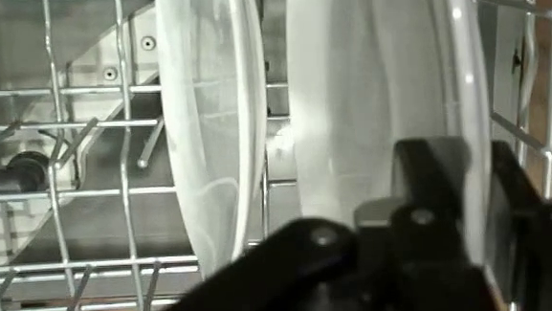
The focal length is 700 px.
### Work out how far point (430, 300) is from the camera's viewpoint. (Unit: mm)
96

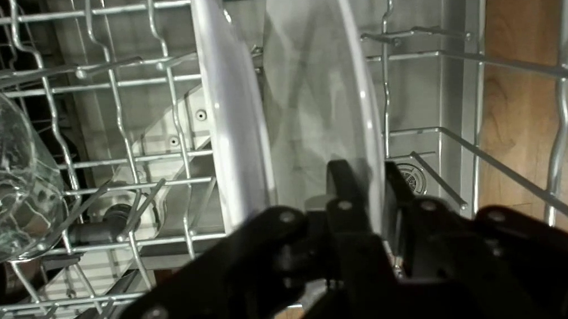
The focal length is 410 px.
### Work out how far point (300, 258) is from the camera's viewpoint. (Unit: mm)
121

